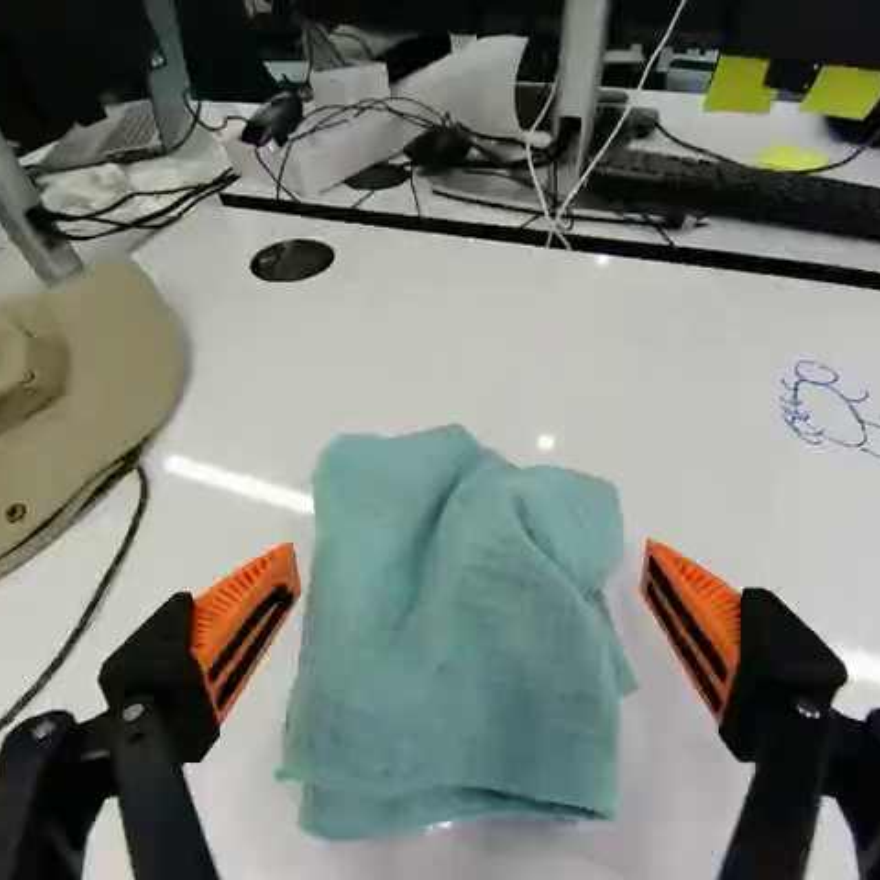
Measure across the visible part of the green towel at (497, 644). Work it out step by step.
Actual span ≈ 15.8 cm
Edges: (302, 621), (626, 660)
Span in pixels = √((626 − 302)² + (660 − 621)²) = 326 px
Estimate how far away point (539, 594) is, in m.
0.190
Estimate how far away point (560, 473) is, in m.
0.238
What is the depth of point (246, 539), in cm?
26.8
